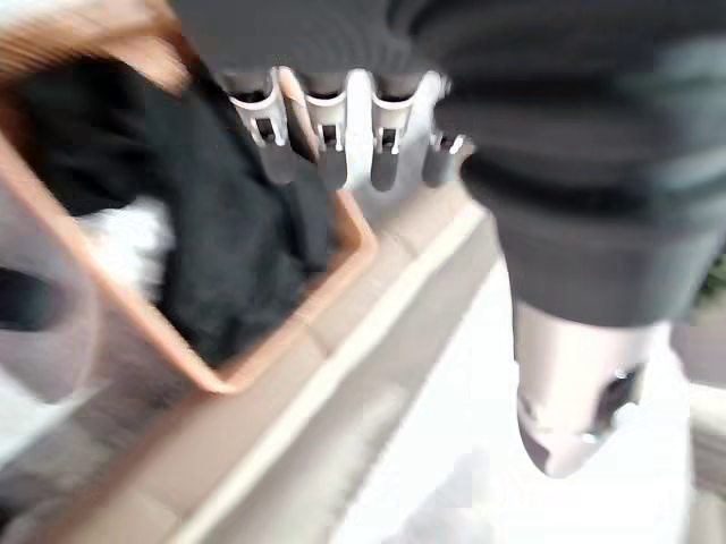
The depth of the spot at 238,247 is 37.6cm.
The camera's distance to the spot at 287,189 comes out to 40.9cm.
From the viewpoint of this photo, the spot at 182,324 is 36.1cm away.
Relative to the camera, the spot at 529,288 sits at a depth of 6.8cm.
